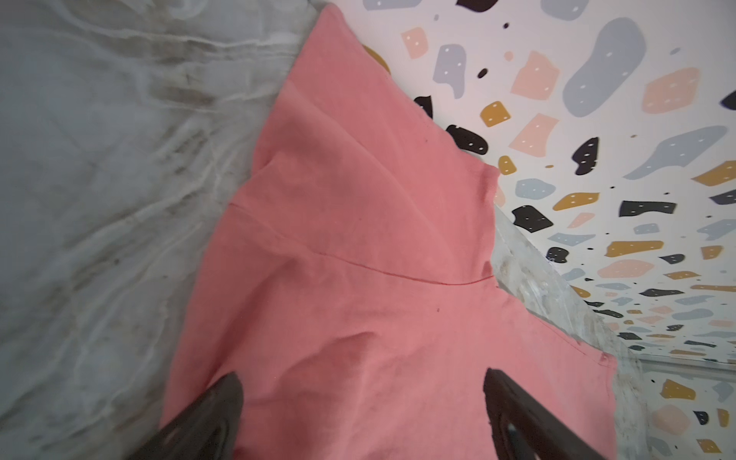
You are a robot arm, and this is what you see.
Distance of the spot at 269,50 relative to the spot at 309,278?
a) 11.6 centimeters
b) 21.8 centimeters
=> a
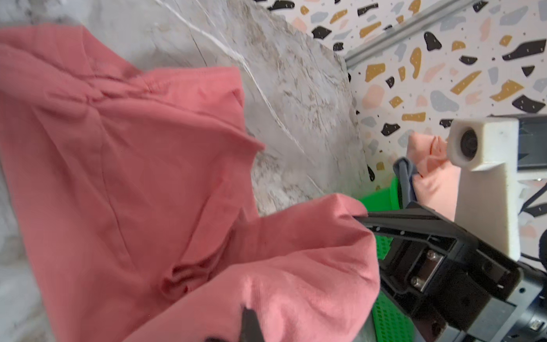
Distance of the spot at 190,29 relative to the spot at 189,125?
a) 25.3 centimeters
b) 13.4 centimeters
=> b
